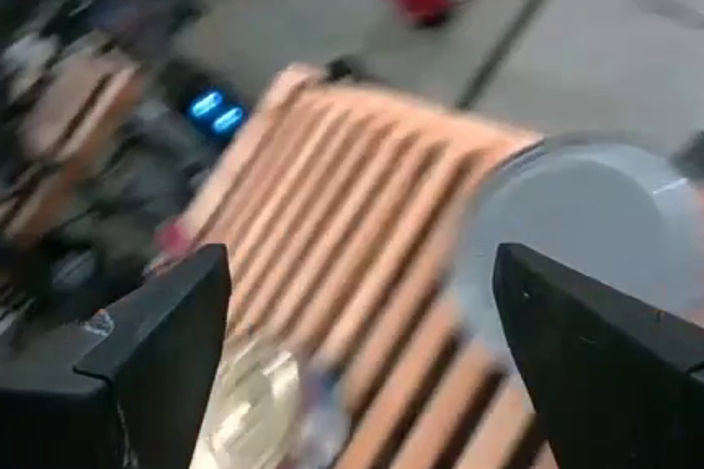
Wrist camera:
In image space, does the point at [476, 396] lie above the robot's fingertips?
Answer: No.
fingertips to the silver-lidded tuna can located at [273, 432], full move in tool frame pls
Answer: It's 3.4 centimeters to the left, 14.6 centimeters down and 10.2 centimeters forward in the gripper's frame.
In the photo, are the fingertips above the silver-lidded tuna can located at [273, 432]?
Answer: Yes.
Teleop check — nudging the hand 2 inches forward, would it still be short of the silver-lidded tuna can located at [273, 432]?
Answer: yes
